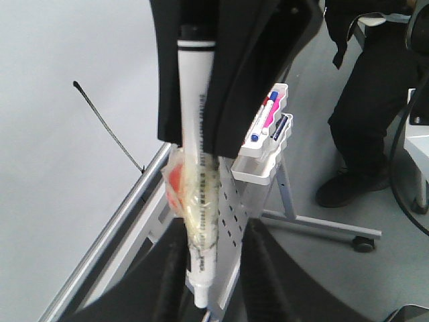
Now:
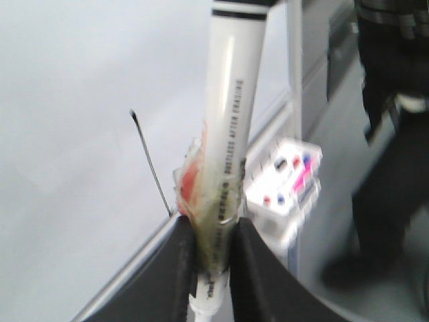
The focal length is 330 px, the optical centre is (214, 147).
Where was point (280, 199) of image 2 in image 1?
[253, 136]
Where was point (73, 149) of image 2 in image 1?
[19, 127]
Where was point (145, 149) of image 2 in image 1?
[99, 115]
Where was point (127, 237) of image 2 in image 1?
[103, 201]
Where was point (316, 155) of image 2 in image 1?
[284, 88]
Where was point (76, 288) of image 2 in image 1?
[64, 256]
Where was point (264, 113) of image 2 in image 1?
hidden
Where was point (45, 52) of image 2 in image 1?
out of view
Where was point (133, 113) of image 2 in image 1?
[74, 82]
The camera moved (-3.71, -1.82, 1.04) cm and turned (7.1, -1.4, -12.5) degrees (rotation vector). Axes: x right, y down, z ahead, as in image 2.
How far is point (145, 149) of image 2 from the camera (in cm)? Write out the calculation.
Same point in image 1: (99, 115)
Lens distortion: small
Without the rotation = (99, 115) rotated by (-7.1, 1.4, 12.5) degrees = (114, 133)
Disparity in x = 114 - 145 = -31 px
Pixels from centre = 114 - 214 = -100 px
Depth = (focal length * move right - pixels from centre * move ahead) / disparity = (330 * (-3.71) - (-100) * 1.04) / (-31) = (-1224.3 - (-104)) / (-31) = -1120.3 / (-31) = 36.1 cm
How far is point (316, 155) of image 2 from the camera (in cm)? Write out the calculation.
Same point in image 1: (284, 88)
Lens distortion: small
Without the rotation = (284, 88) rotated by (-7.1, 1.4, 12.5) degrees = (298, 146)
Disparity in x = 298 - 316 = -18 px
Pixels from centre = 298 - 214 = 84 px
Depth = (focal length * move right - pixels from centre * move ahead) / disparity = (330 * (-3.71) - 84 * 1.04) / (-18) = (-1224.3 - 87.36) / (-18) = -1311.66 / (-18) = 72.9 cm
